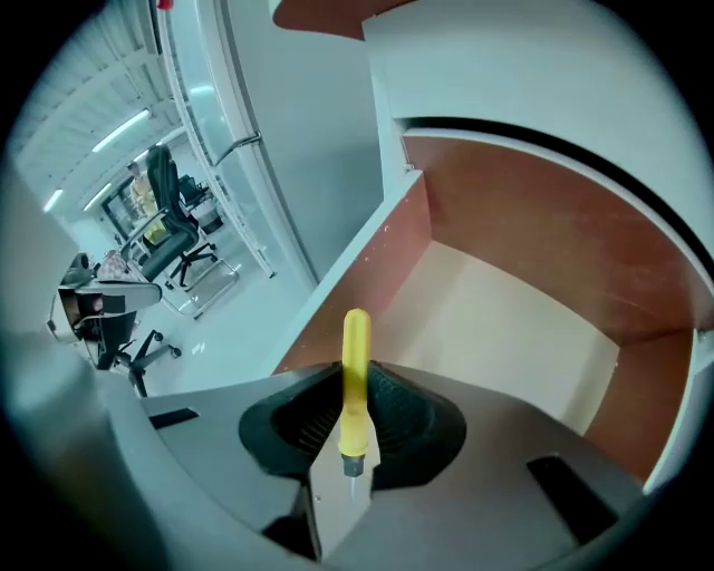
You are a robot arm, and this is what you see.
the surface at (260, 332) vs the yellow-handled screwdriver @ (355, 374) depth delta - 67.6 cm
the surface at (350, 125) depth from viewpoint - 37.1 cm
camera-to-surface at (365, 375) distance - 10.3 cm
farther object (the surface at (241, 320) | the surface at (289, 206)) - the surface at (241, 320)
